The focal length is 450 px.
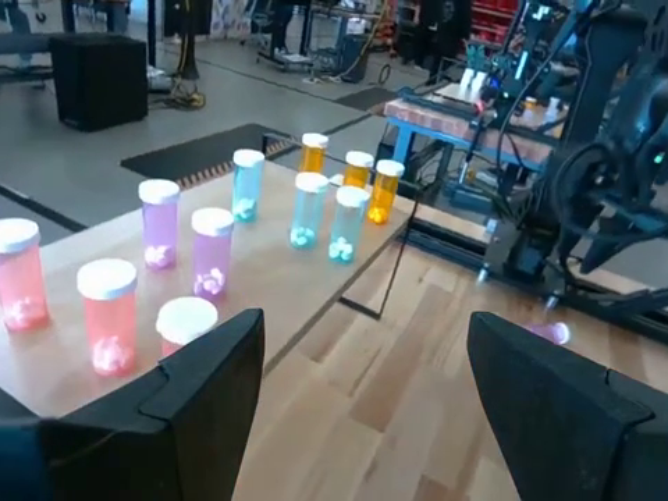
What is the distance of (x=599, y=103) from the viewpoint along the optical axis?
56.9 centimetres

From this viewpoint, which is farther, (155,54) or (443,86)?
(155,54)

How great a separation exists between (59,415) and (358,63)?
5.997 m

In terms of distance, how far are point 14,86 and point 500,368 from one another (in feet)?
14.929

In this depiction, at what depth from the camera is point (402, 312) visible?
1.957 feet

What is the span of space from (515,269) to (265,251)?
1.516 ft

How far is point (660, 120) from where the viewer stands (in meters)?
0.430

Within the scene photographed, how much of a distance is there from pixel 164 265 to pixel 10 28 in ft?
12.198

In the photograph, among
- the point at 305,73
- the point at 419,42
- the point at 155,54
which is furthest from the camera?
the point at 305,73

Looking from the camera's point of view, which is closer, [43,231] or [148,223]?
[148,223]

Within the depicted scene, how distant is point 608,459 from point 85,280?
0.225 meters

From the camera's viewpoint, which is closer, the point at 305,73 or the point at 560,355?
the point at 560,355

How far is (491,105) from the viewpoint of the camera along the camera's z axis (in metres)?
1.808

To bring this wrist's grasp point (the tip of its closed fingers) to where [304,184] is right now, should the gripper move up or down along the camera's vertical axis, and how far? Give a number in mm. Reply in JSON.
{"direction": "up", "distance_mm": 75}

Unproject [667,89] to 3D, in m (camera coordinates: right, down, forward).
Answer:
(0.315, -0.152, 0.423)

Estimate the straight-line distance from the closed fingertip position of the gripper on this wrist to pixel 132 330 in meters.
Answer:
0.185

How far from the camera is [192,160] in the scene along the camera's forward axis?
299.8 cm

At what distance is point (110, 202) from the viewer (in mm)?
2365

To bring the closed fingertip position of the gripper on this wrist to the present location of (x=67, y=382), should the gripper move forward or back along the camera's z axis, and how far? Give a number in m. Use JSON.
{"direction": "forward", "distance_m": 0.131}

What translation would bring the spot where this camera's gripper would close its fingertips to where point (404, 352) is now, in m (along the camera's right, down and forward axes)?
(0.072, 0.100, 0.420)

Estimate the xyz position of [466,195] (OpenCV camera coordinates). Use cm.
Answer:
(79.6, -32.9, 270.5)

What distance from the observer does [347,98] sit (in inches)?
202.54

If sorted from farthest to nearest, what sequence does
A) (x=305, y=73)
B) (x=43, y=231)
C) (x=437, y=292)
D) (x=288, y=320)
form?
(x=305, y=73)
(x=43, y=231)
(x=437, y=292)
(x=288, y=320)

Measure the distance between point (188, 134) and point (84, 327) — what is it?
3403mm

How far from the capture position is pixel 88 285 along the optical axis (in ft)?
0.714

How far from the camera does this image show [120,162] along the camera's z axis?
280.1 centimetres

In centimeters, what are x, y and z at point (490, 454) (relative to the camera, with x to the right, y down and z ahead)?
(14.9, 19.5, 42.6)
